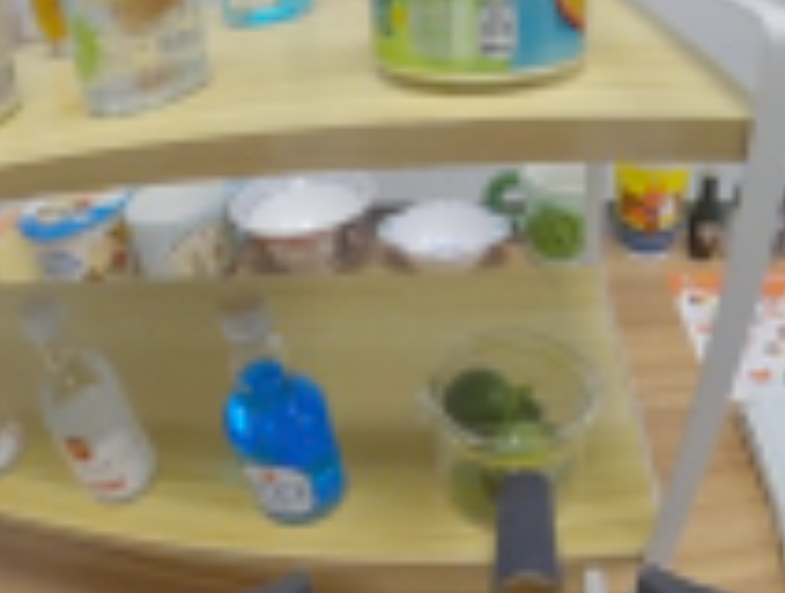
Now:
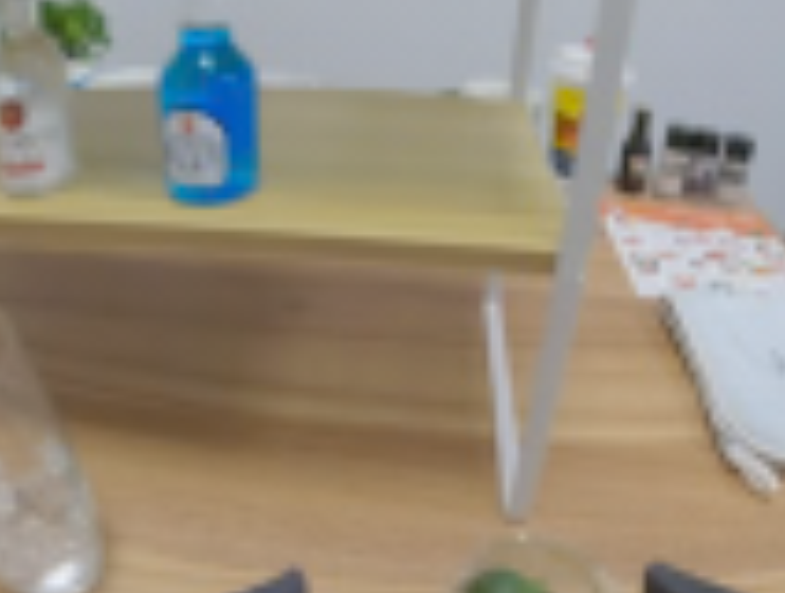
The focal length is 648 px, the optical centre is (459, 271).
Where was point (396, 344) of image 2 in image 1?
hidden
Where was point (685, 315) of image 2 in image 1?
[759, 426]
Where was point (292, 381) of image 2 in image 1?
hidden
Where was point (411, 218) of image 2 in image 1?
hidden
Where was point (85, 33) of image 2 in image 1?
hidden
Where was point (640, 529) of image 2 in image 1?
out of view
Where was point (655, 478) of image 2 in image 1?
out of view
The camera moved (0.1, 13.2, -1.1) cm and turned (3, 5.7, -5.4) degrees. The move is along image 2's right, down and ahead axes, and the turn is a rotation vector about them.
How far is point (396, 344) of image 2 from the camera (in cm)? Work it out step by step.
Same point in image 1: hidden, so can't triangulate
Depth by eye ≈ 43.7 cm
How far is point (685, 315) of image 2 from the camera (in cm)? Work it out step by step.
Same point in image 1: (759, 426)
Lens distortion: too large to triangulate
Depth by eye ≈ 46.1 cm
